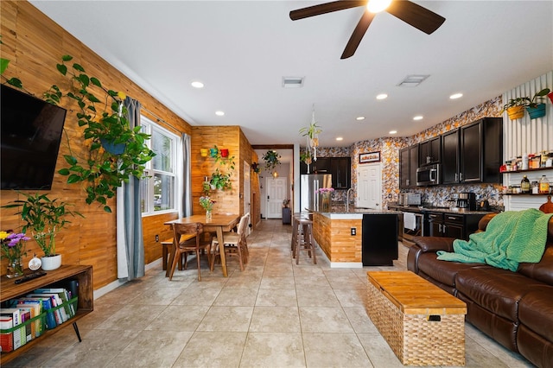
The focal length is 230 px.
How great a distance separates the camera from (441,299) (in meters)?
1.58

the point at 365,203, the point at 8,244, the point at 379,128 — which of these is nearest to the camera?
the point at 8,244

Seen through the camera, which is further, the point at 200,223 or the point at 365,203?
the point at 365,203

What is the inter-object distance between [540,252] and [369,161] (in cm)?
495

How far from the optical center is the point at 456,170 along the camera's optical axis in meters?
4.19

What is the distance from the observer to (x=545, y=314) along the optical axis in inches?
53.8

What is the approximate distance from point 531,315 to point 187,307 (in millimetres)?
2747

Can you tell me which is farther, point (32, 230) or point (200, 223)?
point (200, 223)

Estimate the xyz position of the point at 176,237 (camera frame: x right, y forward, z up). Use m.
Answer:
(-1.38, 3.12, -0.73)

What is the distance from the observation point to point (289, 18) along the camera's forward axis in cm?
200

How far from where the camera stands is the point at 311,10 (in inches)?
62.1

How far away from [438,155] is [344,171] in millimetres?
3037

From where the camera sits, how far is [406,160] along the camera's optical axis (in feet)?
18.8

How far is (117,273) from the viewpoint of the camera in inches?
112

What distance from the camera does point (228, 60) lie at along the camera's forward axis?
2604 mm

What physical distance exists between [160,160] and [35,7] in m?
2.46

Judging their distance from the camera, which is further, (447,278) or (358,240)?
(358,240)

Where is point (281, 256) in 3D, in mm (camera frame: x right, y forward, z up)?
(90, 4262, -1360)

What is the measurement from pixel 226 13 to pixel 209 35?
0.35m

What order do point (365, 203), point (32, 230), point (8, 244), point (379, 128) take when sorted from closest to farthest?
point (8, 244), point (32, 230), point (379, 128), point (365, 203)

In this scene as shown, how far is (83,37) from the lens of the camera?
7.52 feet

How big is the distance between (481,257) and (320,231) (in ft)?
8.65

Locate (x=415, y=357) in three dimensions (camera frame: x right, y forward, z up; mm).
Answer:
(945, 1540, -1180)
